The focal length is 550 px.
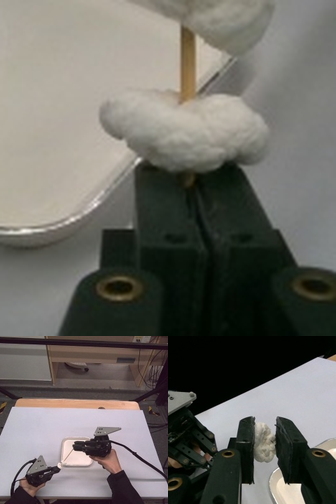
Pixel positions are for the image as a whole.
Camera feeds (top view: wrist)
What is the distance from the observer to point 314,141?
0.216 meters

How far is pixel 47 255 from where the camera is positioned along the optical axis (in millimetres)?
171

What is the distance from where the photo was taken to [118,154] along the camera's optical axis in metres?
0.199

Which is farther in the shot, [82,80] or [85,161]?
[82,80]

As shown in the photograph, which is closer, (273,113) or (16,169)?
(16,169)

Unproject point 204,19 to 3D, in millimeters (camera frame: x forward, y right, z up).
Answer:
(93, 6, 25)

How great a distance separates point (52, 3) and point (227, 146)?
0.609 feet

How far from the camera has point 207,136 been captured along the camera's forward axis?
98mm

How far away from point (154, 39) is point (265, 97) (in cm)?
5.6

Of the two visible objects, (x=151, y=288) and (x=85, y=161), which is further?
(x=85, y=161)

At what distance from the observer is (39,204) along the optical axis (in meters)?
0.181

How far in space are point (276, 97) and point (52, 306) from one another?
12.6 centimetres

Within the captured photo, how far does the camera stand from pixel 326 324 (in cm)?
6.6

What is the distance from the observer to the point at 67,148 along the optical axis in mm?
198

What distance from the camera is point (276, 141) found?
214mm

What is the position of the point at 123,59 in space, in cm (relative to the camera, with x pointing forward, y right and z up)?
(23.4, -1.9, 4.6)
